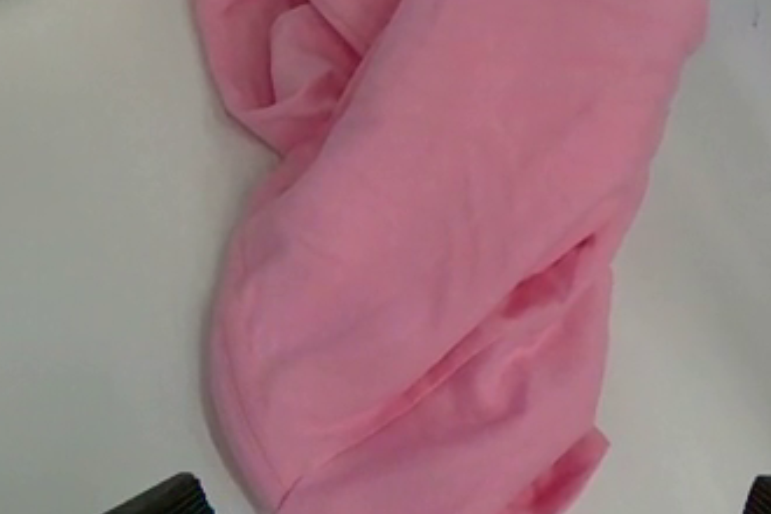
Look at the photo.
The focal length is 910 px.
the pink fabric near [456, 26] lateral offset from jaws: left: 12 mm
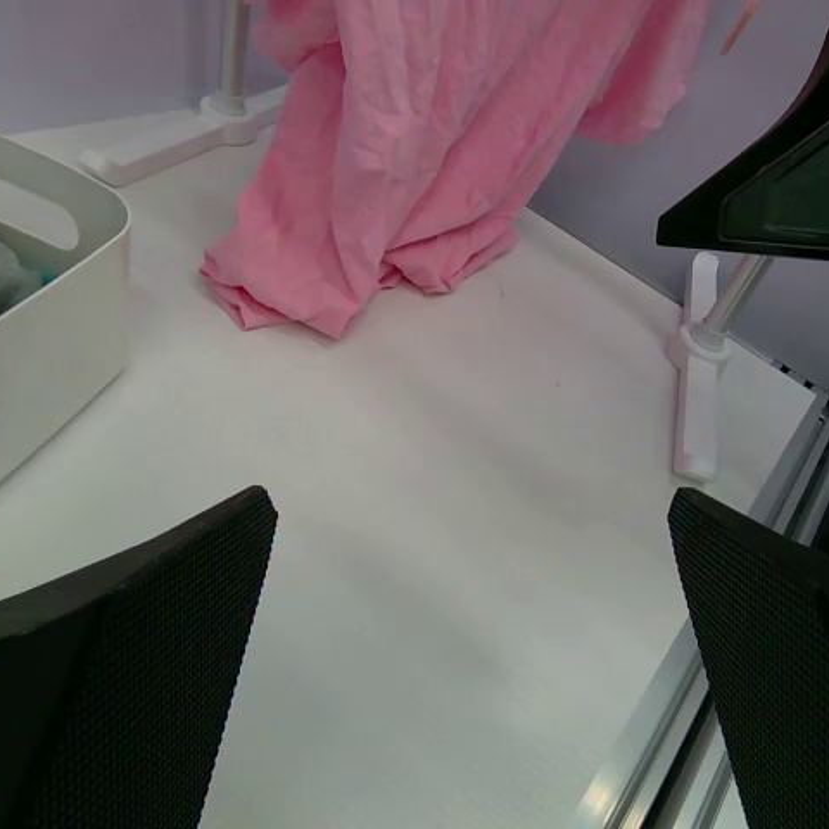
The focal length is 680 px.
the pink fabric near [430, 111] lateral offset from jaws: left: 38 mm
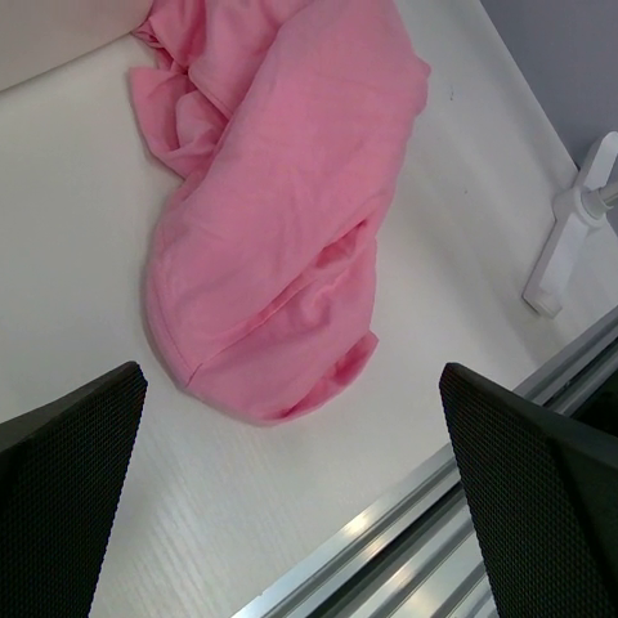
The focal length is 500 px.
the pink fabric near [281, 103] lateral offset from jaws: left: 11 mm
